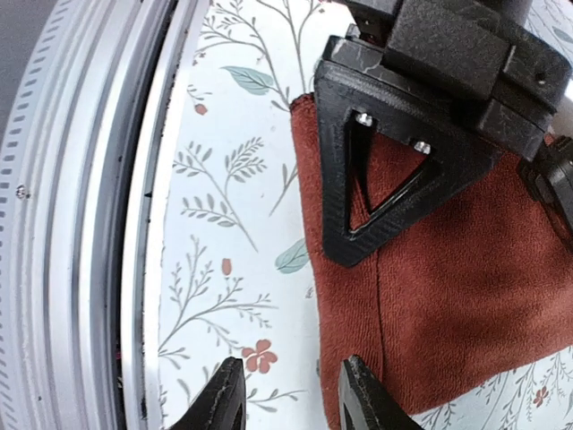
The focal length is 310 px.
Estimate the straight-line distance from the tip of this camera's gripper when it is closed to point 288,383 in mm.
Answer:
58

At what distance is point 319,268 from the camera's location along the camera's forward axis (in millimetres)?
138

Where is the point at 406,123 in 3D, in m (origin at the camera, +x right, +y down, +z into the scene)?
(0.036, -0.027, 0.086)

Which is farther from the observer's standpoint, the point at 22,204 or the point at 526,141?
the point at 22,204

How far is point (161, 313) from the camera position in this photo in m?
0.15

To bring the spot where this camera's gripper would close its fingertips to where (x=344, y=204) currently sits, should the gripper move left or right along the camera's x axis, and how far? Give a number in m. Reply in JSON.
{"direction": "right", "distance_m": 0.020}

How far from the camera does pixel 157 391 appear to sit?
0.14 m

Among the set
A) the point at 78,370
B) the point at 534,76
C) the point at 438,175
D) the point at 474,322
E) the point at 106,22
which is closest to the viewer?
the point at 534,76

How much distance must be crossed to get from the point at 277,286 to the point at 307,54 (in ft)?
0.42

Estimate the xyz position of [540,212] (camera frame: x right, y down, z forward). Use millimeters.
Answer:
(139, 0, 128)

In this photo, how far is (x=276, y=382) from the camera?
140 mm

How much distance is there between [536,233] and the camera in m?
0.13

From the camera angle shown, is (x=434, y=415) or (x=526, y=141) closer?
(x=526, y=141)

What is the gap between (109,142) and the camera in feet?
0.54

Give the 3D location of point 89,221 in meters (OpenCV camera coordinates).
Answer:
(-0.120, 0.005, 0.158)

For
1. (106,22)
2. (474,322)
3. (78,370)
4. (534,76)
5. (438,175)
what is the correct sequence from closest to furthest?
(534,76), (438,175), (474,322), (78,370), (106,22)

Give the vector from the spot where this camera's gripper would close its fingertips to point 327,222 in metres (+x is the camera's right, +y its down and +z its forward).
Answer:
(0.015, -0.048, 0.030)

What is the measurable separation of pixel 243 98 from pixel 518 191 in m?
0.16

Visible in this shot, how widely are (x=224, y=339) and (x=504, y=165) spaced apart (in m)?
0.17

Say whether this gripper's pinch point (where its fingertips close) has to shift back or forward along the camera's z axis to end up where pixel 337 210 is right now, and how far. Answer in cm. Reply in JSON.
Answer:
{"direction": "forward", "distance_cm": 2.5}

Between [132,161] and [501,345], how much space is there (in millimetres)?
242

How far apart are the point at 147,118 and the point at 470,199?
199 millimetres

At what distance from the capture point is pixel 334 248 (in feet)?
0.42

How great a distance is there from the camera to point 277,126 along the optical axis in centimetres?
15.6

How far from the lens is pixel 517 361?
0.386ft

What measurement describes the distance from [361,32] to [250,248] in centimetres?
10.8

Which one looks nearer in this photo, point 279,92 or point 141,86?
point 279,92
